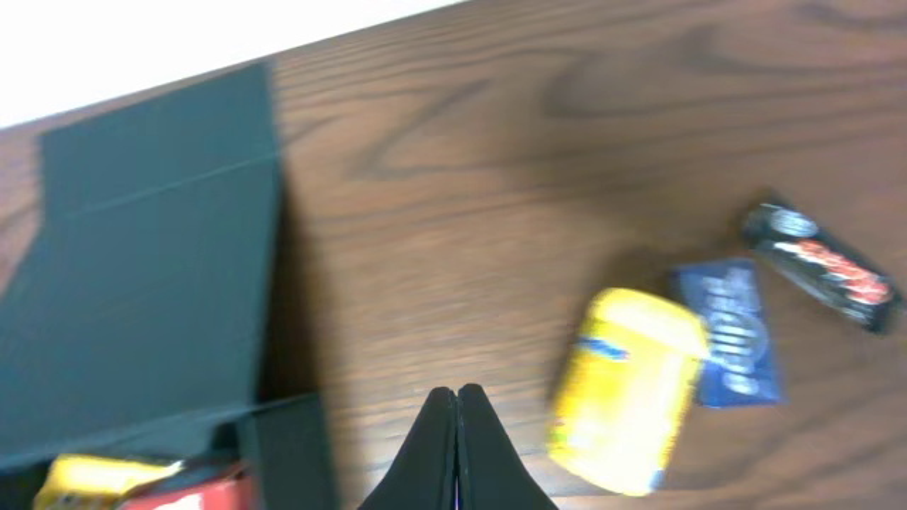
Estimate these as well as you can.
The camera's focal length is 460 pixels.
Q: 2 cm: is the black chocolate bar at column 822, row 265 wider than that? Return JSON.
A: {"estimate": true}
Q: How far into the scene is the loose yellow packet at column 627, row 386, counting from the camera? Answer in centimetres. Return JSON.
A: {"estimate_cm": 21.8}
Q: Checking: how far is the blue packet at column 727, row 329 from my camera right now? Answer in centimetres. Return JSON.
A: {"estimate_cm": 24.3}
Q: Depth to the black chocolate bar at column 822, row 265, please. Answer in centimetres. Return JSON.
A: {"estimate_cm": 24.6}
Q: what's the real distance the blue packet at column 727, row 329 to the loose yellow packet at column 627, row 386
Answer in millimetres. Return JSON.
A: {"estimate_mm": 72}
